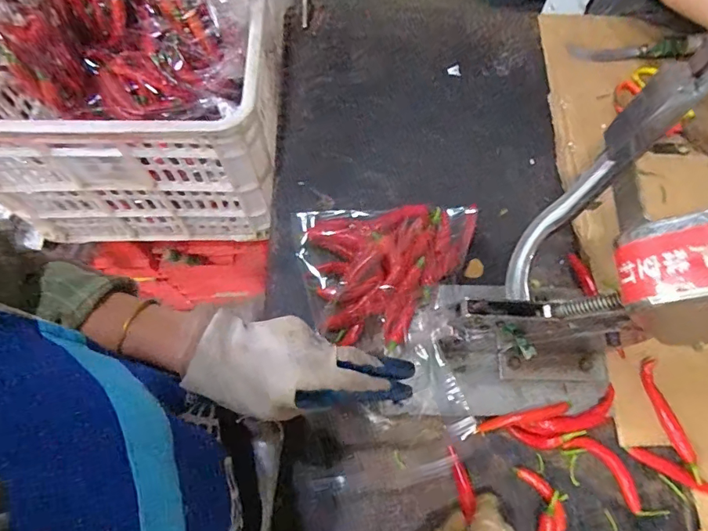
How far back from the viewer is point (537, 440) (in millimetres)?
498

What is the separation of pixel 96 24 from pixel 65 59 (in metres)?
0.067

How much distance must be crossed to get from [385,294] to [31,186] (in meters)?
0.453

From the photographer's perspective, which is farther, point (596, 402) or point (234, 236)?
point (234, 236)

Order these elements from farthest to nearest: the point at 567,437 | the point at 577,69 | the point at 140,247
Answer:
the point at 140,247 → the point at 577,69 → the point at 567,437

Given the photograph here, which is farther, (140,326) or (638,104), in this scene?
(140,326)

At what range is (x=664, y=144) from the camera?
2.028ft

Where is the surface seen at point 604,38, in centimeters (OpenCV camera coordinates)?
(36.9, -33.4, 66.2)

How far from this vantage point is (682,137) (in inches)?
24.14

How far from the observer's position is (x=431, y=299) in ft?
1.622

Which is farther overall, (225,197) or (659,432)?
(225,197)

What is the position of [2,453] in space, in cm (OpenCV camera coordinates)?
(-14.1, 7.6, 19.5)

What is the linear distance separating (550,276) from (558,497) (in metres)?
0.261

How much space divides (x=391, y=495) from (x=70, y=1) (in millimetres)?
744

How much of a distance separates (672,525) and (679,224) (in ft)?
1.249

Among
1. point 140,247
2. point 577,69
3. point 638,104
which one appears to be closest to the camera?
point 638,104

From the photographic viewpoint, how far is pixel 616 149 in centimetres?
30.1

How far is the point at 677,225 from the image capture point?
289 millimetres

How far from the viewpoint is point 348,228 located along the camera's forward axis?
0.555 metres

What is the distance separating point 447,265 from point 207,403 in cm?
28.1

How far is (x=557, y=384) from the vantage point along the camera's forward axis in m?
0.514

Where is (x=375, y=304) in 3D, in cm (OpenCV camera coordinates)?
(2.5, 4.4, 51.8)

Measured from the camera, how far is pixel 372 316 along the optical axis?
520 millimetres
